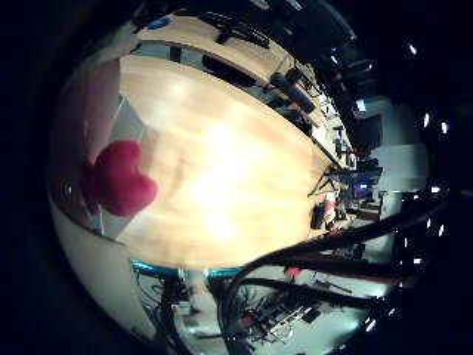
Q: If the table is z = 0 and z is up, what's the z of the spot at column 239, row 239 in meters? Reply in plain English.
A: It's 0.000 m up.
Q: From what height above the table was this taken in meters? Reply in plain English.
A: It's 0.371 m up.
